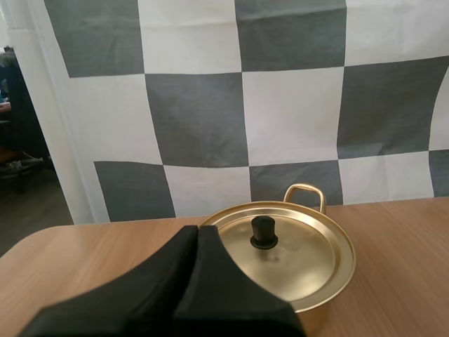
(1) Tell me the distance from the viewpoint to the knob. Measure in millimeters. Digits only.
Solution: 265
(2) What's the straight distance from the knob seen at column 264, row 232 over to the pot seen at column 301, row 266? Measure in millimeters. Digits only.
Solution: 45
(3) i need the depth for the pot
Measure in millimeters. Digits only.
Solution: 247
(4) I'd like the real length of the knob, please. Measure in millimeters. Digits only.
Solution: 33
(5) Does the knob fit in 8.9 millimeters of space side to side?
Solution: No.
